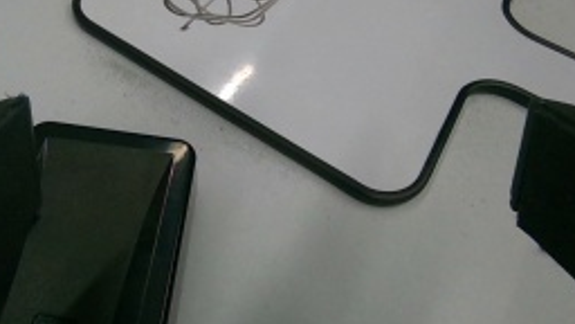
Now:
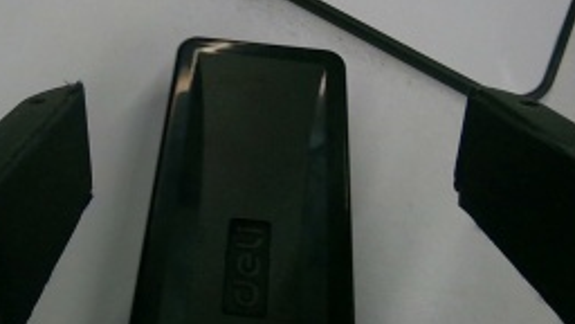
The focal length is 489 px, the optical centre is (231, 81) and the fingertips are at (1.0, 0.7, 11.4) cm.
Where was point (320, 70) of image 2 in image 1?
[167, 160]
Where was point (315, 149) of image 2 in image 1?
[144, 241]
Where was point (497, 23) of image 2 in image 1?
[379, 117]
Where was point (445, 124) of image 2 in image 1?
[315, 220]
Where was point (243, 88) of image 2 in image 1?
[83, 175]
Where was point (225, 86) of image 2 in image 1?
[65, 172]
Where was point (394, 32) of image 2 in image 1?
[274, 123]
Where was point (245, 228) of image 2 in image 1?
out of view
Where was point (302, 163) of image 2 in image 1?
[126, 255]
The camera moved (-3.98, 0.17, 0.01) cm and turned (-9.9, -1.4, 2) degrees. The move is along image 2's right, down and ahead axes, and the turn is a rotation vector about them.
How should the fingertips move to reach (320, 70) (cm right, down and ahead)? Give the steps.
Match in image 1: (167, 160)
Lens distortion: small
Corrected for the turn = (167, 160) rotated by (9.9, 1.4, -2) degrees = (181, 77)
Shift in x = 181 − 320 = -139 px
Pixels from centre = 181 − 231 = -50 px
Depth = (focal length × move right − pixels from centre × move ahead) ÷ shift = (489 × (-3.98) − (-50) × 0.01) ÷ (-139) = (-1946.22 − (-0.5)) ÷ (-139) = -1945.72 ÷ (-139) = 14.0 cm
Right of the camera = (x − centre x) × depth ÷ focal length = (320 − 231) × 14.0 ÷ 489 = 2.5 cm
Down from the camera = (y − centre y) × depth ÷ focal length = (70 − 81) × 14.0 ÷ 489 = -0.3 cm
Offset = (right, down, depth) − fingertips = (2.5, -0.3, 14.0) − (1.0, 0.7, 11.4) = (1.5, -1.0, 2.6) cm
Between the fingers? no
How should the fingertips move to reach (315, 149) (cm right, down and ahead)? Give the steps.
Match in image 1: (144, 241)
Lens distortion: small
Corrected for the turn = (144, 241) rotated by (9.9, 1.4, -2) degrees = (163, 154)
Shift in x = 163 − 315 = -152 px
Pixels from centre = 163 − 231 = -68 px
Depth = (focal length × move right − pixels from centre × move ahead) ÷ shift = (489 × (-3.98) − (-68) × 0.01) ÷ (-152) = (-1946.22 − (-0.68)) ÷ (-152) = -1945.54 ÷ (-152) = 12.8 cm
Right of the camera = (x − centre x) × depth ÷ focal length = (315 − 231) × 12.8 ÷ 489 = 2.2 cm
Down from the camera = (y − centre y) × depth ÷ focal length = (149 − 81) × 12.8 ÷ 489 = 1.8 cm
Offset = (right, down, depth) − fingertips = (2.2, 1.8, 12.8) − (1.0, 0.7, 11.4) = (1.2, 1.1, 1.4) cm
Between the fingers? maybe
